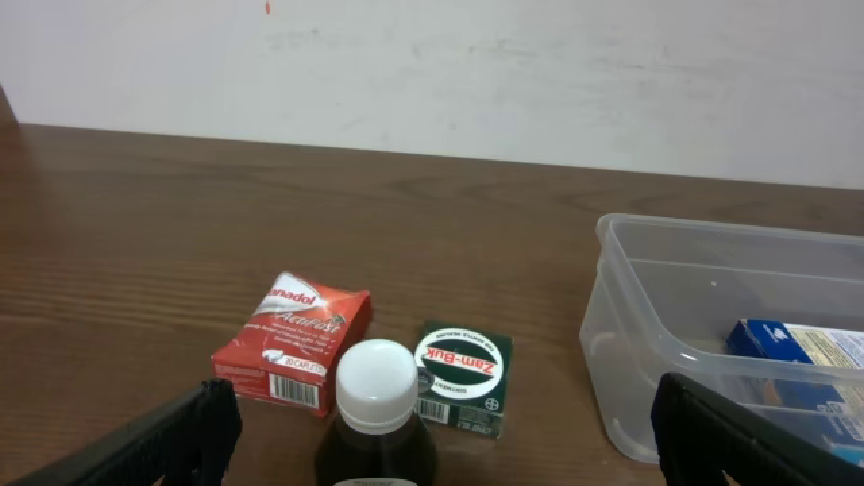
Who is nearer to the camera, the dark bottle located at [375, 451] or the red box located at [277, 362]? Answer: Going with the dark bottle.
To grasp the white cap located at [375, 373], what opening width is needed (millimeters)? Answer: Maybe 29 mm.
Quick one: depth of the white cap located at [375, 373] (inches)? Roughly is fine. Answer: It's about 6 in away.
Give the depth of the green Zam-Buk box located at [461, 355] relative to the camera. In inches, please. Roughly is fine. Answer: It's 11 in away.
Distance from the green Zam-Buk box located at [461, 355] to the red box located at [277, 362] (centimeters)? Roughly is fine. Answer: Best guess: 11 cm.
